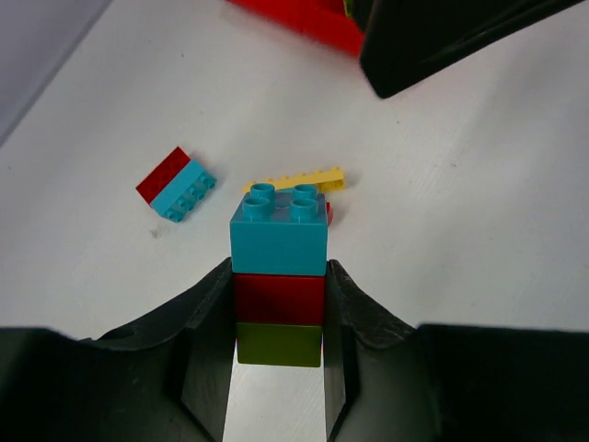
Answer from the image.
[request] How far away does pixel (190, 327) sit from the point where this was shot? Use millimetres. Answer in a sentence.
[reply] I'd estimate 80 mm.
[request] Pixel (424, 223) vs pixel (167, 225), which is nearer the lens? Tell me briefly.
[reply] Pixel (424, 223).
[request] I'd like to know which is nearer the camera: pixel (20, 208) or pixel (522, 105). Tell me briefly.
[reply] Pixel (522, 105), it seems.
